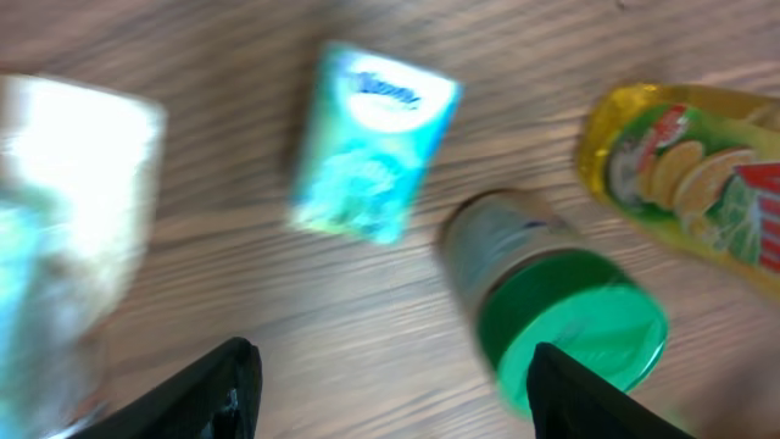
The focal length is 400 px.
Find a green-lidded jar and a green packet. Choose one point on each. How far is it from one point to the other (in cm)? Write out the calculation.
Green-lidded jar: pixel (542, 292), depth: about 13.5 cm
Green packet: pixel (383, 105), depth: about 14.3 cm
Offset in the image plane: about 8.6 cm
Depth offset = 14.3 - 13.5 = 0.8 cm
Total distance = sqrt(offset in the image plane^2 + depth offset^2) = sqrt(8.6^2 + 0.8^2) = 8.6 cm
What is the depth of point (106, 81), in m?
0.152
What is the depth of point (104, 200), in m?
0.166
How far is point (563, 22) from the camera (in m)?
0.168
